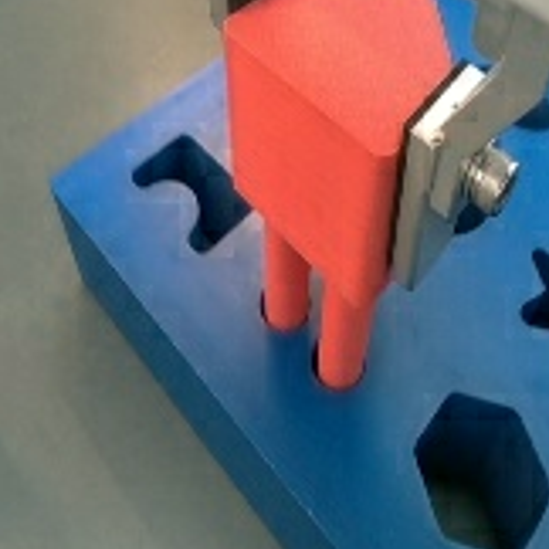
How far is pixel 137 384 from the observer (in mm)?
237

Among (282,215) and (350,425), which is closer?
(282,215)

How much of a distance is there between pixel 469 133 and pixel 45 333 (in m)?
0.212

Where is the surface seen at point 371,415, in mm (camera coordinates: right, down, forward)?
(32, 35, 173)

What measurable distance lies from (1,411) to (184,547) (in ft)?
0.309

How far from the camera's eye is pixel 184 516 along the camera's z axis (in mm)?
209

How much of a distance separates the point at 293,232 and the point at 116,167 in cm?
11.9

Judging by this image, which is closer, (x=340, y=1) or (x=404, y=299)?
(x=340, y=1)

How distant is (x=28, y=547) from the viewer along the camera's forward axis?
205mm

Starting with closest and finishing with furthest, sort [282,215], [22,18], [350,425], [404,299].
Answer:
[282,215], [350,425], [404,299], [22,18]

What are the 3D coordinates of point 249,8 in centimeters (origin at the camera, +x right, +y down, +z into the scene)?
(-0.6, -5.0, 13.3)

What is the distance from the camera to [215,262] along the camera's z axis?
0.676 feet

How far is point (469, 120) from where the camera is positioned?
0.099m

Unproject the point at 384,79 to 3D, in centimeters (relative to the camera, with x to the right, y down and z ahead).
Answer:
(2.5, -3.3, 11.9)

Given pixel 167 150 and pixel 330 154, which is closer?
pixel 330 154

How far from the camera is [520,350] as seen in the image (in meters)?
0.184

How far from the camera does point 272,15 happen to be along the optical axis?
131mm

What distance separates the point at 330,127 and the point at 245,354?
0.286 ft

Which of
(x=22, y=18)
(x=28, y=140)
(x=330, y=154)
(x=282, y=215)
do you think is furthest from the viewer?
(x=22, y=18)

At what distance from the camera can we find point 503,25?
0.090 metres

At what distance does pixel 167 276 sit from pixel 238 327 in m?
0.033

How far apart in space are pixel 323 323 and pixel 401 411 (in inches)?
1.45

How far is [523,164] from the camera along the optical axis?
23.0 centimetres
